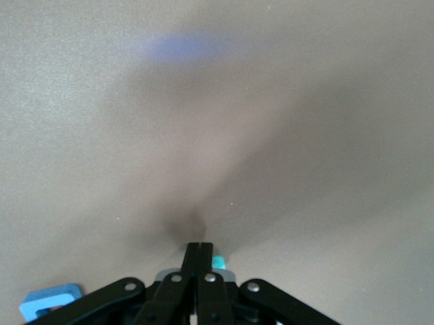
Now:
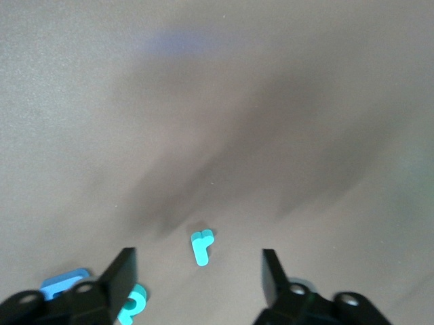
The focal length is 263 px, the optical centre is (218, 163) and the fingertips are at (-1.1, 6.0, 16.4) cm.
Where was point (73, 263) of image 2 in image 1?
[63, 277]
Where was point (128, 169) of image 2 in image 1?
[135, 178]
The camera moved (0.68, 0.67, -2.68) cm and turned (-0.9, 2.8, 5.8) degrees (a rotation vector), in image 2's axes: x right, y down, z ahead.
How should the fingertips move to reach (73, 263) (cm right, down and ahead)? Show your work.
In image 1: (63, 277)
Lens distortion: small
Without the rotation = (63, 277) rotated by (0.9, -2.8, -5.8) degrees = (59, 291)
Shift in y = 291 − 263 = 28 px
Pixels from centre = 291 − 163 = 128 px
Depth = (focal length × move down − pixels from centre × move ahead) / shift = (263 × 0.67 − 128 × (-2.68)) / 28 = (176.21 − (-343.04)) / 28 = 519.25 / 28 = 18.5 cm
Right of the camera = (x − centre x) × depth / focal length = (73 − 218) × 18.5 / 263 = -10.2 cm
Down from the camera = (y − centre y) × depth / focal length = (263 − 163) × 18.5 / 263 = 7.0 cm
From the fingertips = (right, down, depth) − fingertips = (-10.2, 7.0, 18.5) − (-1.1, 6.0, 16.4) = (-9.1, 1.0, 2.1) cm
If I closed now, would that point be between the fingertips? no
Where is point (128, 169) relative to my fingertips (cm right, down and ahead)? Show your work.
In image 1: (135, 178)
Lens distortion: small
Without the rotation = (135, 178) rotated by (0.9, -2.8, -5.8) degrees = (123, 183)
Shift in y = 183 − 169 = 14 px
Pixels from centre = 183 − 163 = 20 px
Depth = (focal length × move down − pixels from centre × move ahead) / shift = (263 × 0.67 − 20 × (-2.68)) / 14 = (176.21 − (-53.6)) / 14 = 229.81 / 14 = 16.4 cm
Right of the camera = (x − centre x) × depth / focal length = (128 − 218) × 16.4 / 263 = -5.6 cm
Down from the camera = (y − centre y) × depth / focal length = (169 − 163) × 16.4 / 263 = 0.4 cm
From the fingertips = (right, down, depth) − fingertips = (-5.6, 0.4, 16.4) − (-1.1, 6.0, 16.4) = (-4.5, -5.6, 0.0) cm
If I closed now, would that point be between the fingertips? no
